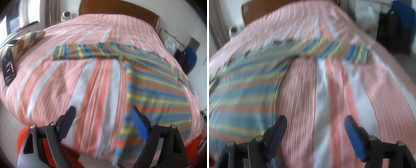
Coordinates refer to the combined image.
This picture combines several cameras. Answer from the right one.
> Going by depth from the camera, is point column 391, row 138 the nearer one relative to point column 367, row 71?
yes
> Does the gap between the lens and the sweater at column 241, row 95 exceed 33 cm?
no
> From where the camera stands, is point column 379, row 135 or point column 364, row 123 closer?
point column 379, row 135
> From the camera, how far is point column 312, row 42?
around 41.1 cm
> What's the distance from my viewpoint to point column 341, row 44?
around 36.1 cm
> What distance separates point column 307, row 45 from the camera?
around 39.5 cm
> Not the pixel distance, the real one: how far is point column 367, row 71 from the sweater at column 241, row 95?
around 33.9 cm
